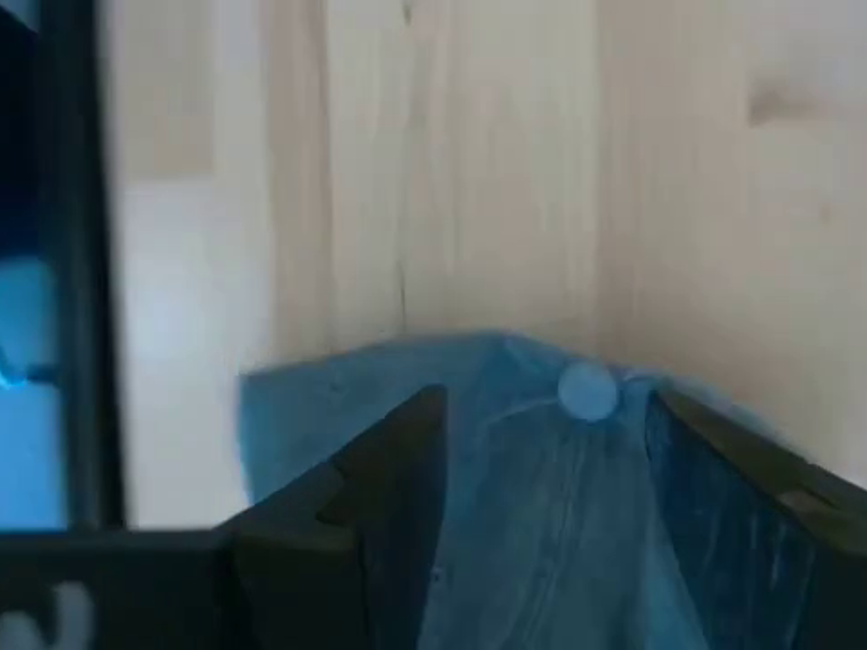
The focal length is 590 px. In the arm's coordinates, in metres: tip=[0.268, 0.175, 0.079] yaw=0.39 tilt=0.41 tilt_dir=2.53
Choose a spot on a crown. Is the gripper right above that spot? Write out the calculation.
Crown: at (546, 479)
Going straight down, the gripper lands at: (583, 380)
Offset right in the picture ≈ -0.010 m
Offset up in the picture ≈ -0.030 m
Picture right, in the arm's axes = (cos(yaw), sin(yaw)) = (cos(0.39), sin(0.39)) = (0.925, 0.380)
Picture up, in the arm's axes = (-sin(yaw), cos(yaw)) = (-0.380, 0.925)
Move = offset right × picture right + offset up × picture up = -0.010 × (0.925, 0.380) + (-0.030) × (-0.380, 0.925) = (0.002, -0.032) m
New position = tip + move = (0.268, 0.175) + (0.002, -0.032) = (0.270, 0.143) m
Length of the move = √(0.002² + (-0.032)²) = 0.032 m
Lined up (within 0.02 m)? 0.032 ≥ 0.02, so no
